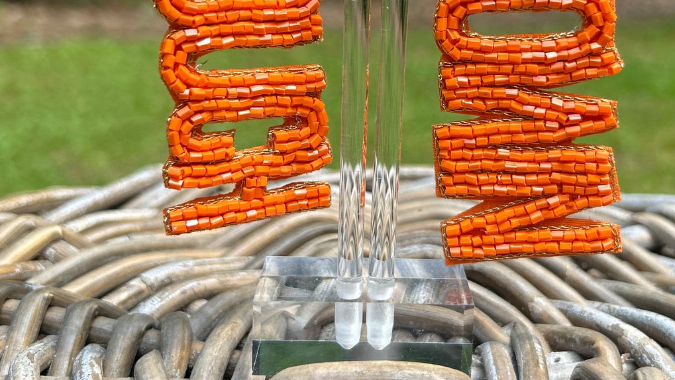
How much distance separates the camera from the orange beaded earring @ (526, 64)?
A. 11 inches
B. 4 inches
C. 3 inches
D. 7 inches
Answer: A
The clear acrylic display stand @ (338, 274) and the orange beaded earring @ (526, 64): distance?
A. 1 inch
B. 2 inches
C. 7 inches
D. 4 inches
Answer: B
